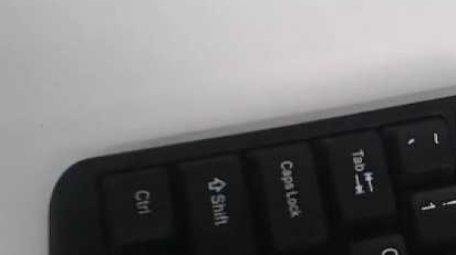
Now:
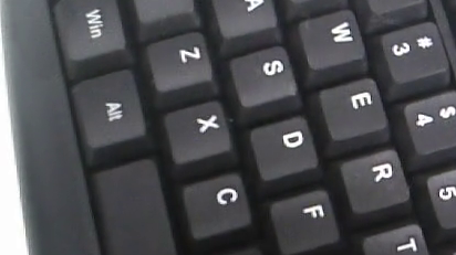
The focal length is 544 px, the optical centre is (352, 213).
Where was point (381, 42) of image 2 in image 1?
out of view
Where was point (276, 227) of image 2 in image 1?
out of view
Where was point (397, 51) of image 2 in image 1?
out of view
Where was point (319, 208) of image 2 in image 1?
out of view
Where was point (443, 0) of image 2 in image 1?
out of view
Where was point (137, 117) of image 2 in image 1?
out of view
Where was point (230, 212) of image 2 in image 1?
out of view
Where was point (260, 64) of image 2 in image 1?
out of view
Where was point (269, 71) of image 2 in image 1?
out of view
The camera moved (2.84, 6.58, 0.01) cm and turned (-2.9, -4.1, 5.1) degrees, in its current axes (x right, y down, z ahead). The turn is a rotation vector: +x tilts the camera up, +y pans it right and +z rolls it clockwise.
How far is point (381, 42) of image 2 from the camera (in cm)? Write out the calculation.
Match in image 1: out of view, so can't triangulate
Estimated depth ≈ 13.6 cm
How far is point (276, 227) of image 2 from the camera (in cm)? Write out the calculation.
Match in image 1: out of view, so can't triangulate
Estimated depth ≈ 12.9 cm
